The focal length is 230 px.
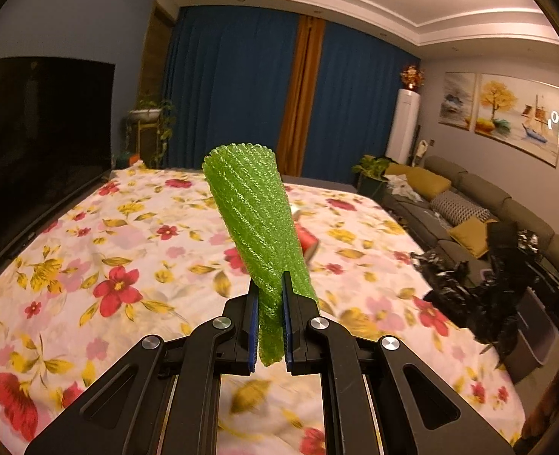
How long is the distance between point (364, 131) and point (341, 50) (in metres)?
1.227

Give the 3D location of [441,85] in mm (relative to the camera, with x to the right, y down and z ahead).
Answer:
(2270, -1931, 2130)

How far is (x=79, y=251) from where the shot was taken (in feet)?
0.819

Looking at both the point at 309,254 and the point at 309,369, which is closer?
the point at 309,369

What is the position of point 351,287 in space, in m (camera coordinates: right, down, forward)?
(0.102, 0.085, 0.305)

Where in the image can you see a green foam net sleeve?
[255, 224]

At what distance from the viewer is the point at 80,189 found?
103.7cm

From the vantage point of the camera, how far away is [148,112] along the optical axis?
149.2 centimetres

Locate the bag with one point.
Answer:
(481, 296)

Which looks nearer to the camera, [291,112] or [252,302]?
[252,302]

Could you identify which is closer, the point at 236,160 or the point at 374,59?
the point at 236,160

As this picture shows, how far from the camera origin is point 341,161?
3.106 metres

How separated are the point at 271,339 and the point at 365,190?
4.296 feet

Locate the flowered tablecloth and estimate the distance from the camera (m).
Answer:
(123, 247), 0.288 m

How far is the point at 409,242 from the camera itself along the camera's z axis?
46.2cm

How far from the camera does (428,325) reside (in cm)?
24.8

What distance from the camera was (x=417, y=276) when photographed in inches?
13.77

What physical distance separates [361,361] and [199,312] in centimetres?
20.5

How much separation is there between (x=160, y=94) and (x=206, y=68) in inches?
26.94

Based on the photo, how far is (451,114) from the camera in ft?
6.769
